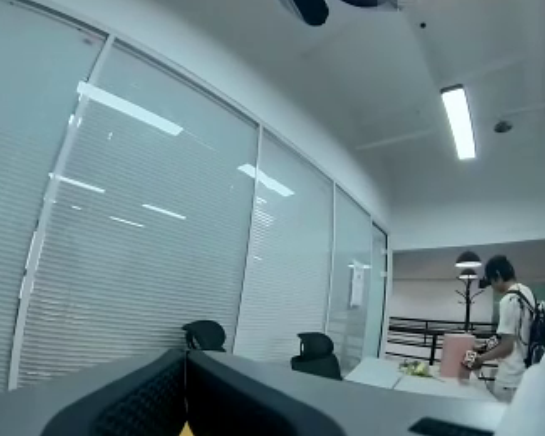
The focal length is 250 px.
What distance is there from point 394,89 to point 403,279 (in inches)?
131.65

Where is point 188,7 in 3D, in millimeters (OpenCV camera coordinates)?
(-461, -1478, 1413)

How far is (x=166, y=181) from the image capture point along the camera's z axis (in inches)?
44.91

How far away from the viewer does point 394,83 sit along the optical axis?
8.664 ft

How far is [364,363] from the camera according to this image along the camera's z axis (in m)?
2.137

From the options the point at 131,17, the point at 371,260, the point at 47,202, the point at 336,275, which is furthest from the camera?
the point at 371,260

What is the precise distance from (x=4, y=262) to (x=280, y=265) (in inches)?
62.52

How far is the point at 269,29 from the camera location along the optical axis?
79.26 inches

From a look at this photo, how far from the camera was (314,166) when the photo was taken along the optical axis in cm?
232.3

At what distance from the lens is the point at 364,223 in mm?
3215

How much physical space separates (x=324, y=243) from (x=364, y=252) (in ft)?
3.475

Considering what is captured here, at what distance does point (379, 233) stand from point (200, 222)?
3.133 m

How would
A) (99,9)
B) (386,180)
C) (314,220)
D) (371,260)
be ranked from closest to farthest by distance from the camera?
(99,9) → (314,220) → (371,260) → (386,180)

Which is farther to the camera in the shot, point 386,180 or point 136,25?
point 386,180

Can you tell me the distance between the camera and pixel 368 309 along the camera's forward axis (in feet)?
10.351

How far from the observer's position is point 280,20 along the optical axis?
77.73 inches

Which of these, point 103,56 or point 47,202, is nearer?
point 47,202

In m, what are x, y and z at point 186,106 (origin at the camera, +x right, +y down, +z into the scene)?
(-0.444, -0.635, 1.295)

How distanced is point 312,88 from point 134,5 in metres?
1.917

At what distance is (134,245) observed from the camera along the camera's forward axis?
0.976 m

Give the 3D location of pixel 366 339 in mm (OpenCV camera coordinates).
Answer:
(1246, 1481, 3104)

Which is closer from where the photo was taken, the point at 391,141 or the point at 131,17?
the point at 131,17

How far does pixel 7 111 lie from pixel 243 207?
1.313 metres
